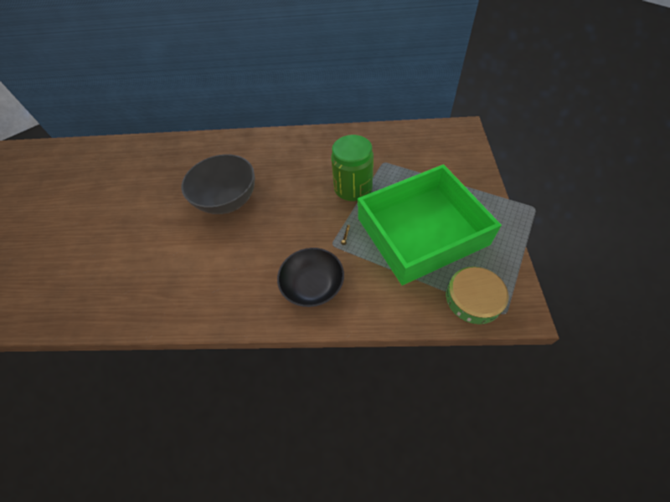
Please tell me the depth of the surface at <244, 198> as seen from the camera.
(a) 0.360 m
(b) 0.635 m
b
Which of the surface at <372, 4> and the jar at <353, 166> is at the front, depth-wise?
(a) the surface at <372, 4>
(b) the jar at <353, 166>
b
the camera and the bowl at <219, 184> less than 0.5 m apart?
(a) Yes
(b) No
b
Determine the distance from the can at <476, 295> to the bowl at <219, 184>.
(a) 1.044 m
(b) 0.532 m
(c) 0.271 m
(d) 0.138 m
b
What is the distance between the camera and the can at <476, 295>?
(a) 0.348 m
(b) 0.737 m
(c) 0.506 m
c
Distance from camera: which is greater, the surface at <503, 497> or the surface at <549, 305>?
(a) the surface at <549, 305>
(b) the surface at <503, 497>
a
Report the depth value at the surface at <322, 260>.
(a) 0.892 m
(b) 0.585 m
b
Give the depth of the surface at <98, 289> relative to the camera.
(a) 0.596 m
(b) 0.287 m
a
